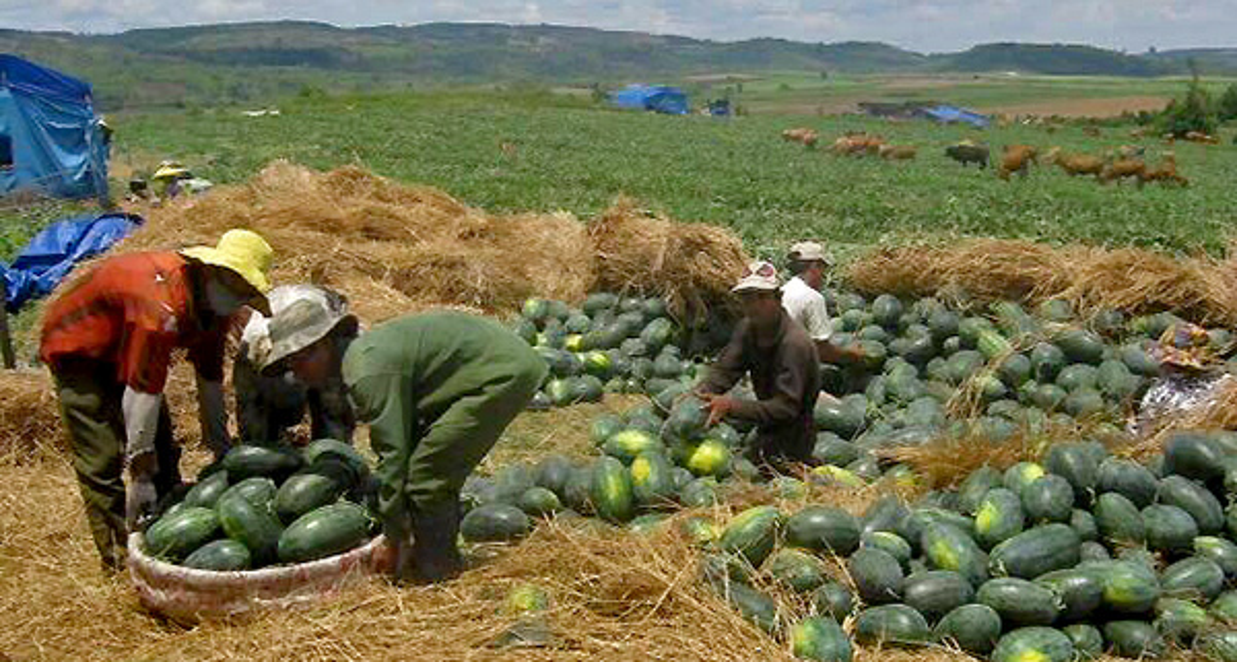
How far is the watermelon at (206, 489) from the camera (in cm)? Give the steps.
Opposite edges: (224, 470), (192, 506)
Real size ≈ 26.5 cm
Size in the image = sqrt((224 - 192)^2 + (506 - 470)^2) = 48 px
Focal length ≈ 1110 px
Depth = focal length * real size / size in the image = 1110 * 26.5 / 48 = 612.8 cm
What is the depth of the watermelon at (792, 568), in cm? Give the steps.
Opposite edges: (764, 570), (825, 571)
Real size ≈ 31.2 cm
Size in the image = sqrt((825 - 764)^2 + (571 - 570)^2) = 61 px
Depth = focal length * real size / size in the image = 1110 * 31.2 / 61 = 567.7 cm
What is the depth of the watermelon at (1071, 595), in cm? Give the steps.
Opposite edges: (1034, 581), (1101, 581)
Real size ≈ 32.8 cm
Size in the image = 1101 - 1034 = 67 px
Depth = focal length * real size / size in the image = 1110 * 32.8 / 67 = 543.4 cm
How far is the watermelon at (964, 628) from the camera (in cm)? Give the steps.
Opposite edges: (946, 613), (997, 640)
Real size ≈ 28.2 cm
Size in the image = sqrt((997 - 946)^2 + (640 - 613)^2) = 58 px
Depth = focal length * real size / size in the image = 1110 * 28.2 / 58 = 539.7 cm
